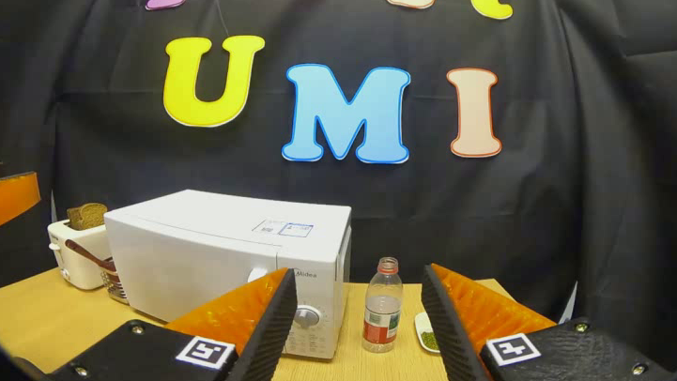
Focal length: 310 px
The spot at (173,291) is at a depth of 42.8 centimetres.
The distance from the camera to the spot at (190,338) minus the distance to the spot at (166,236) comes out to -32.6 centimetres.
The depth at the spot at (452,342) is 9.0 centimetres.
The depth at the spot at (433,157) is 82.3 centimetres.
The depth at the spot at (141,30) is 77.9 centimetres.
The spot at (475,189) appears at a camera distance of 82.1 centimetres.
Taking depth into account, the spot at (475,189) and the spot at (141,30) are 130.2 centimetres apart.
